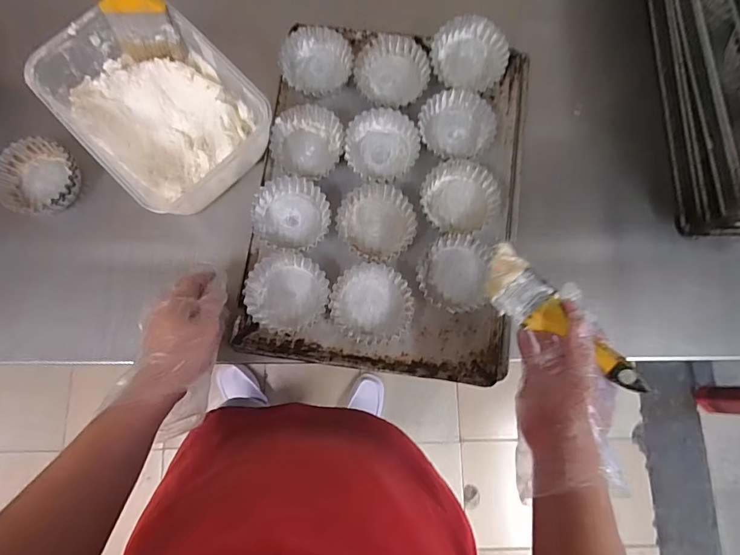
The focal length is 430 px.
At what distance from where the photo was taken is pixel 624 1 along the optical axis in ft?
2.274

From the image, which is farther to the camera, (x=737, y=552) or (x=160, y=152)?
(x=737, y=552)

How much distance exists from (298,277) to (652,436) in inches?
53.14

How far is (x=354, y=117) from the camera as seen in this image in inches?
22.51

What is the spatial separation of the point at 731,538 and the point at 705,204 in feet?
4.785

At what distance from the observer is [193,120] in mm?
578

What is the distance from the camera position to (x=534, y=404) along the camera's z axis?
0.415 metres

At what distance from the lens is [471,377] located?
51.3 centimetres

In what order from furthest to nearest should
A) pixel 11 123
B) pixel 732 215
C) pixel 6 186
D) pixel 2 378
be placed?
pixel 2 378 > pixel 11 123 > pixel 6 186 > pixel 732 215

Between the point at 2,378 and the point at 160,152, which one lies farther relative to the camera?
the point at 2,378

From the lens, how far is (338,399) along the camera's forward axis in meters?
1.320

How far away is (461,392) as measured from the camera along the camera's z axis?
4.384 feet

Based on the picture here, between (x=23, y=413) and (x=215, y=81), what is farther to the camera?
(x=23, y=413)

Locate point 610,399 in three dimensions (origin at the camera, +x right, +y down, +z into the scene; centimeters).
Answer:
(22.1, 11.2, 39.4)

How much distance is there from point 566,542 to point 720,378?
1.581 meters

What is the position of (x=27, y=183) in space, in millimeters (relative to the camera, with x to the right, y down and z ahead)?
(-453, -124, 568)

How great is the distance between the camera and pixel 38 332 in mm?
557

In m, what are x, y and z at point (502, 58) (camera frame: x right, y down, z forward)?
(0.179, -0.297, 0.582)

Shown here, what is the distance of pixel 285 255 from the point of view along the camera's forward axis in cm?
52.6

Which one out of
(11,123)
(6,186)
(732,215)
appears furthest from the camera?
(11,123)

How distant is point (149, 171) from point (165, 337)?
0.889 feet

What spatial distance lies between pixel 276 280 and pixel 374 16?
1.828ft

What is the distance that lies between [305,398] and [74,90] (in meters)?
1.005
